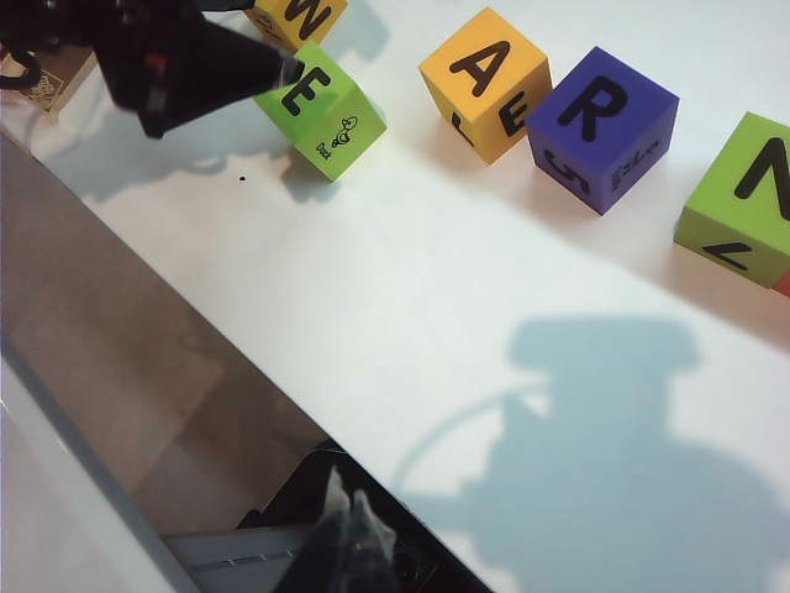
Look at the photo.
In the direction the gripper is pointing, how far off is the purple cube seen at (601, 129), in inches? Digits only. 8.3
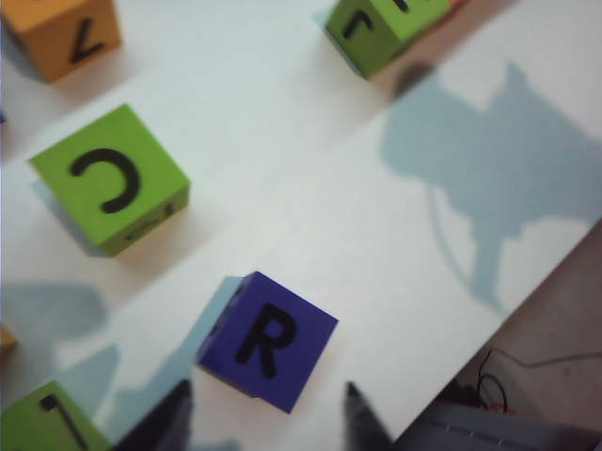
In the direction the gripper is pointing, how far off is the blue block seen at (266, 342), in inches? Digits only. 3.4
